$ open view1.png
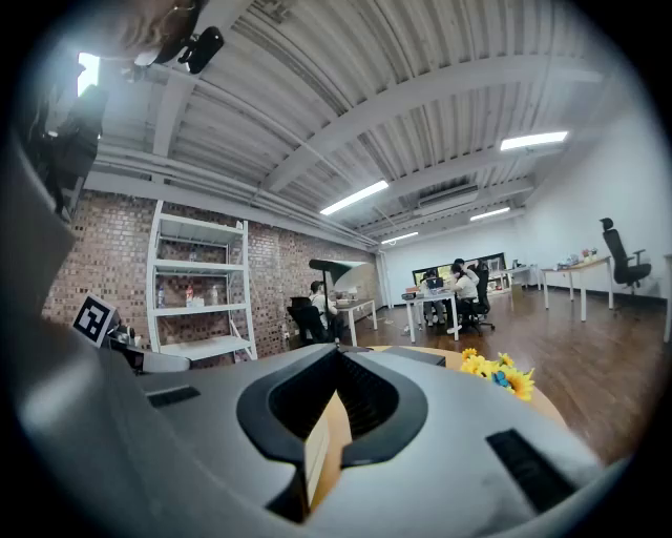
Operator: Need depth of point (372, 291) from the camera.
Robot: 5.68 m
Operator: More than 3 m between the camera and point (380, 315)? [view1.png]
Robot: Yes
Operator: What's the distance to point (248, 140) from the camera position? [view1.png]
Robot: 1.58 m
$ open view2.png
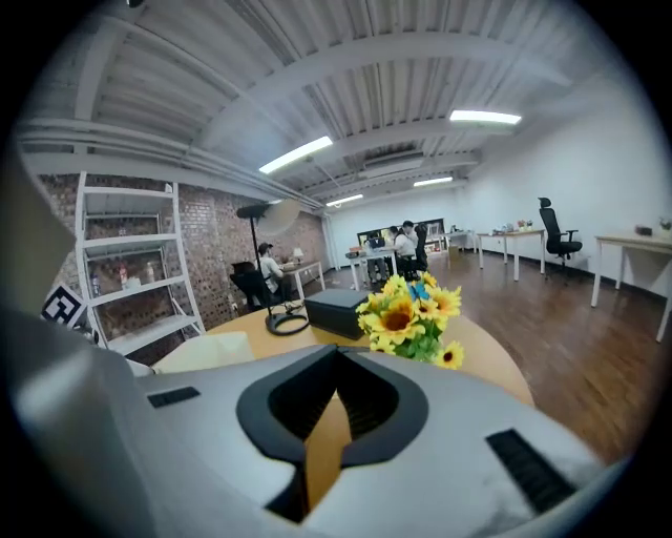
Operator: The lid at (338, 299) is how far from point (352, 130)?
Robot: 3.22 m
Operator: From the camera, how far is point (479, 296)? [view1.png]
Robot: 2.05 m
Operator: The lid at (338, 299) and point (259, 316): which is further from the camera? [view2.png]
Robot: Point (259, 316)
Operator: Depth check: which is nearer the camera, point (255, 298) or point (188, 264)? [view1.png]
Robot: Point (188, 264)
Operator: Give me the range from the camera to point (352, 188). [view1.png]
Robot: 3.01 m
